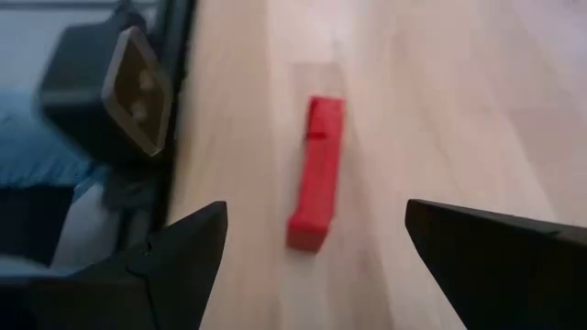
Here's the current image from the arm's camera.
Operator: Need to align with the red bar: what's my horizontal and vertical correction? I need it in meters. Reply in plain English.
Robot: Move 0.005 m left and 0.003 m down.
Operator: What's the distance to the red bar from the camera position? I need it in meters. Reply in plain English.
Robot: 0.108 m from the camera.
